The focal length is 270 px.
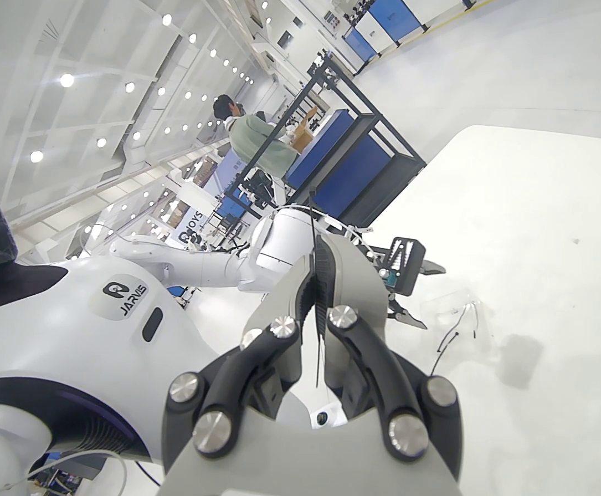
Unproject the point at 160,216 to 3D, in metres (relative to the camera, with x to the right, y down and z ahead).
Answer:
(-2.908, -0.662, 5.657)

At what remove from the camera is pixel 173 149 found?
6050 mm

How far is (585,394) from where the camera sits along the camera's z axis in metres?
0.262

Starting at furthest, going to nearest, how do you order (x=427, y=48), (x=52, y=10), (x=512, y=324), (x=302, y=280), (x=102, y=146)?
(x=102, y=146) → (x=427, y=48) → (x=52, y=10) → (x=512, y=324) → (x=302, y=280)

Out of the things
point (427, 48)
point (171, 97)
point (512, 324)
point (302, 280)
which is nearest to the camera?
point (302, 280)

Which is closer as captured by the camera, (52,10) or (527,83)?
(527,83)

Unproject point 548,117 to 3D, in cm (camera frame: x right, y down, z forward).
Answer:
(137.7, -72.4, 136.0)

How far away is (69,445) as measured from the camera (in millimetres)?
328

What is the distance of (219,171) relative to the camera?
17.903ft

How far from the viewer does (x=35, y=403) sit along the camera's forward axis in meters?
0.291

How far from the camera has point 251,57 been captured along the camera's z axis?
6.115 meters

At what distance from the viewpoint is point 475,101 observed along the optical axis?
200.5 centimetres

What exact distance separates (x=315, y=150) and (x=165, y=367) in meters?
1.661

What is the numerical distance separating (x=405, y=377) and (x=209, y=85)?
713.7 centimetres

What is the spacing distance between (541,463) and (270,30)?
7.578 m

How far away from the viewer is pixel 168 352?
437 mm

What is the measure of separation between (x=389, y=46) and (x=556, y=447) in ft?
21.777

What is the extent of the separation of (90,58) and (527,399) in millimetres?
4933

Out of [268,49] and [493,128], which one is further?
[268,49]

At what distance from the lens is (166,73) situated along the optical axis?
15.878ft

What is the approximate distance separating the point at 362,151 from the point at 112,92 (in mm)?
4348

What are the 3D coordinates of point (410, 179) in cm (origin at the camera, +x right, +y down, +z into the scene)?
(60.1, -36.0, 138.7)
